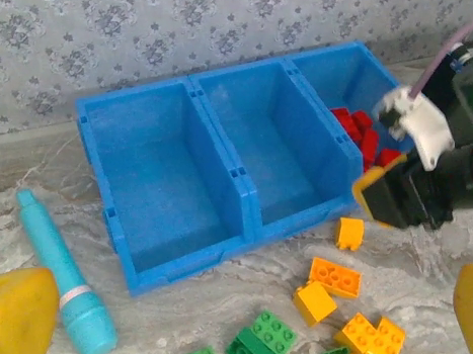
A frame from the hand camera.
Question: From the camera's viewpoint, should the teal tube be moved left or right to close the sideways gap to the orange lego near column 340, row 280?
Answer: Right.

Question: If the image were rotated 90 degrees clockwise, would the orange lego near column 340, row 280 be below or above the teal tube?
Answer: Below.

